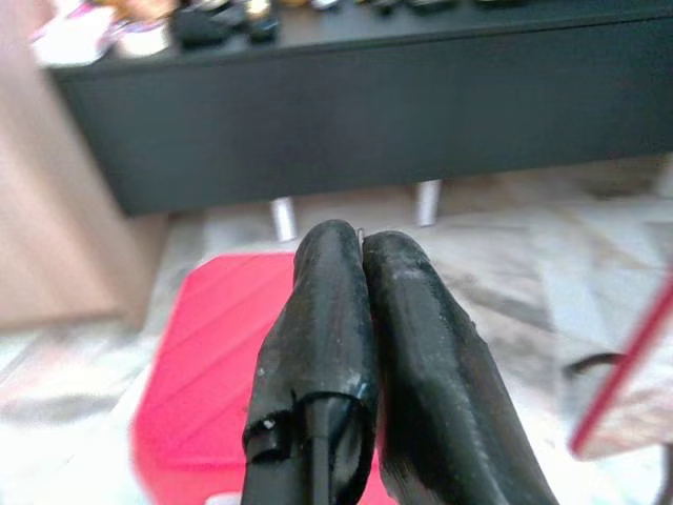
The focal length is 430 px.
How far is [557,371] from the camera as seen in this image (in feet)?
2.93

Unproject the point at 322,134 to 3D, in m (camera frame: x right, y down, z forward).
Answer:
(-0.030, -0.244, 0.916)

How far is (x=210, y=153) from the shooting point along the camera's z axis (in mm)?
915

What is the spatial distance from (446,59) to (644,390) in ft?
2.21

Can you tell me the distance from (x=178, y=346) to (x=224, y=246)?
31.76 inches

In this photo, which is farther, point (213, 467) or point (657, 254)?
point (657, 254)

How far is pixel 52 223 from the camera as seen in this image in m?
0.79

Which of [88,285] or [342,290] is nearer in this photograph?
[342,290]

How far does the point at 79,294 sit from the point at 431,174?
2.728 ft

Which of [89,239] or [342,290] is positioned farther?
[89,239]

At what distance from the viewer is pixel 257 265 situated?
0.54m

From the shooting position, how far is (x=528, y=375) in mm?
891

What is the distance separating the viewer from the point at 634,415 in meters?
0.46

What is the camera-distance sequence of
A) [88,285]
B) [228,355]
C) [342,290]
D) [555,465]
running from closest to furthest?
1. [342,290]
2. [228,355]
3. [555,465]
4. [88,285]

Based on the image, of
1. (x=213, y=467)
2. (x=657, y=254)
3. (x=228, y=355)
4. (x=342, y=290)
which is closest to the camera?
(x=342, y=290)

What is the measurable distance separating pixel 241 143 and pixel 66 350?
0.64 metres

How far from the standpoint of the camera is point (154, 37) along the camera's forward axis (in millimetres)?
806

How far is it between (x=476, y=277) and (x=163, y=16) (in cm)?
94.5

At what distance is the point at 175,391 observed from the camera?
0.41 m

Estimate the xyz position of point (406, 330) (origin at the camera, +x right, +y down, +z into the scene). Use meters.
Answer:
(0.010, 0.012, 0.061)

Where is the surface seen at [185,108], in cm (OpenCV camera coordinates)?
(-30.0, -27.7, 85.1)

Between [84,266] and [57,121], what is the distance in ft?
0.93

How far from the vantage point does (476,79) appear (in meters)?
0.88
